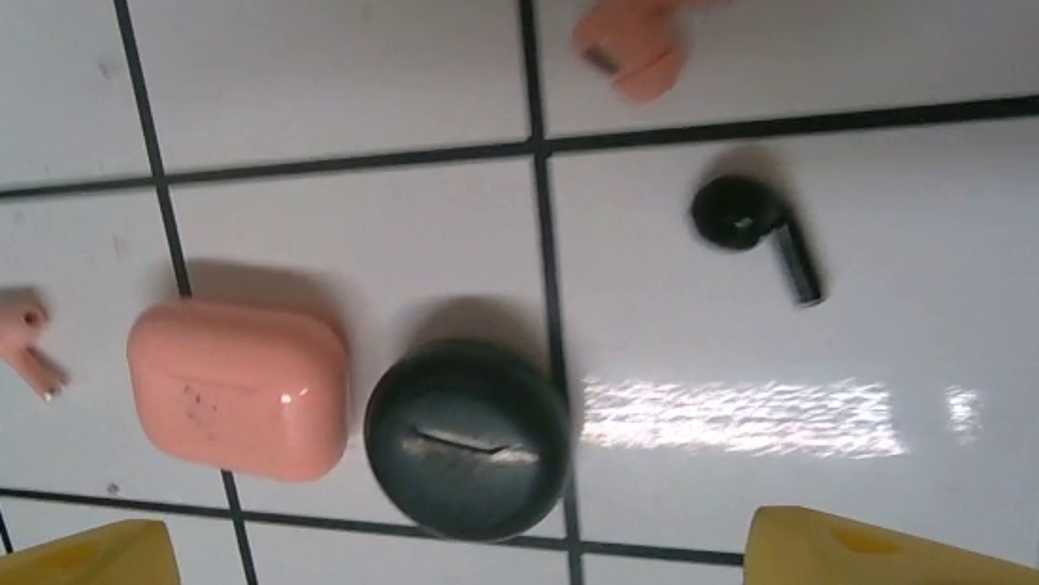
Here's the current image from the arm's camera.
Which edge of the image, right or left, should be trimmed inward to remove the black earbud @ x=736, y=210 while keeping the pink earbud @ x=8, y=333? Answer: Right
Suppose the arm on whichever side of the frame is closer handles the pink earbud @ x=8, y=333. Is that the right-side arm? Answer: No
If the black earbud @ x=736, y=210 slid sideways at a constant speed, which way, left or right, would get it out of the photo sooner? Answer: Right
Would it be incorrect to say the black earbud @ x=736, y=210 sits farther from the lens than the pink earbud @ x=8, y=333? Answer: Yes
Would the pink charging case @ x=242, y=385 be on the right or left hand side of a person facing the camera head-on? Answer: Right
